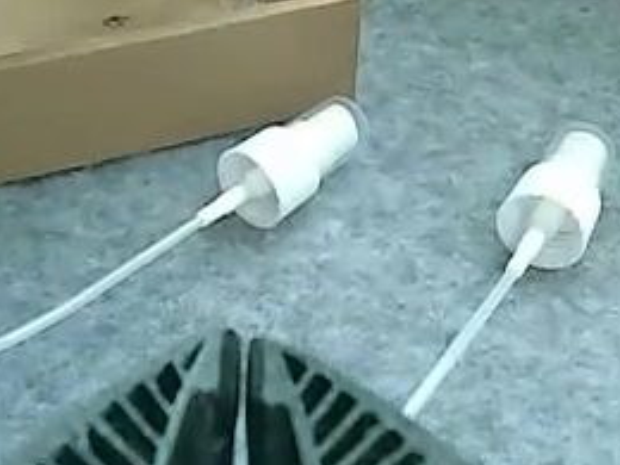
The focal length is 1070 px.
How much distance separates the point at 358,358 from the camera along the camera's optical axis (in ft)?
0.839

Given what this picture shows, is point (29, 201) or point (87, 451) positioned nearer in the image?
point (87, 451)

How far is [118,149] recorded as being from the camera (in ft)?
0.981

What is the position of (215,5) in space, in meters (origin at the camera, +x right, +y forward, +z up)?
(-0.032, 0.357, 0.076)

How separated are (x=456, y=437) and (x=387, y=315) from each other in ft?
0.121

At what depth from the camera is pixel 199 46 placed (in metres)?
0.283

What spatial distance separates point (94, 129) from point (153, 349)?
0.069 m

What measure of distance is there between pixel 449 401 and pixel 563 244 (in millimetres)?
52

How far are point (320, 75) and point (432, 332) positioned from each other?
3.41 inches

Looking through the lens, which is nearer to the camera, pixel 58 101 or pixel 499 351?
pixel 499 351

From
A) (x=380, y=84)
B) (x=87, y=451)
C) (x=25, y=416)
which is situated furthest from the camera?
(x=380, y=84)

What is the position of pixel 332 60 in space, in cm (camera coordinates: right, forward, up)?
(0.6, 30.4, 4.9)

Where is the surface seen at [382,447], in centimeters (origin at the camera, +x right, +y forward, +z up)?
(0.7, 10.8, -2.1)

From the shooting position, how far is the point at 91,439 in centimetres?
10.7

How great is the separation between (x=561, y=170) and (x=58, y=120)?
0.133 m

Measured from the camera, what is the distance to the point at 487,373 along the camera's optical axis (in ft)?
0.832

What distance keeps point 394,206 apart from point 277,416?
181mm

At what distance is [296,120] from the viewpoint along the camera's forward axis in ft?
1.034

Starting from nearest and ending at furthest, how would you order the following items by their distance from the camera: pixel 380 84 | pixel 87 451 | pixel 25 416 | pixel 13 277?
1. pixel 87 451
2. pixel 25 416
3. pixel 13 277
4. pixel 380 84

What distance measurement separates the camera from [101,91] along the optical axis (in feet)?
0.927

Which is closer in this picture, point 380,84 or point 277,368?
point 277,368

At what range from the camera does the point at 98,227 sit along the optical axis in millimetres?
286

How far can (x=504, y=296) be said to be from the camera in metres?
0.270
